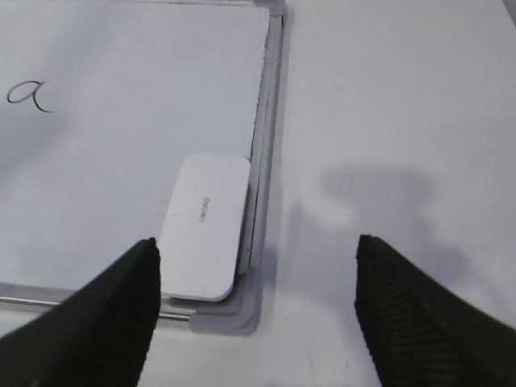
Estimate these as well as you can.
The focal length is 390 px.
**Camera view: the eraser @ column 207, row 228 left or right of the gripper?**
left

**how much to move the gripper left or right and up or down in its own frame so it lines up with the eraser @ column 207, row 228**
left 3.5 cm, then down 8.8 cm

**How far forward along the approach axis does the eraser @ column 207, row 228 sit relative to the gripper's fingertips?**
16.3 cm

